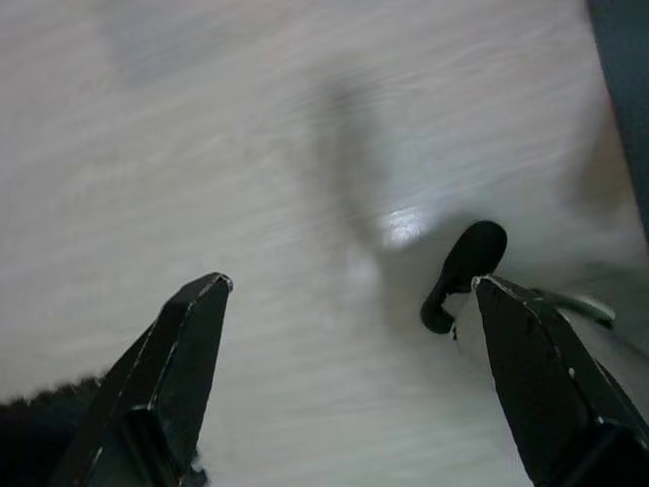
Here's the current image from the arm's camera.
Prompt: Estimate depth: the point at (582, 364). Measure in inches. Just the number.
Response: 2.8

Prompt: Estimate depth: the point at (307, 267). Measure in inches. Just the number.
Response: 28.5

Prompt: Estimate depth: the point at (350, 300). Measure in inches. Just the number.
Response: 28.1

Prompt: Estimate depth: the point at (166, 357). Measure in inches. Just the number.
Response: 2.8

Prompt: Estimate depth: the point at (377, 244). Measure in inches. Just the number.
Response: 27.5

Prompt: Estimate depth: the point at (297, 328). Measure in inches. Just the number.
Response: 29.1

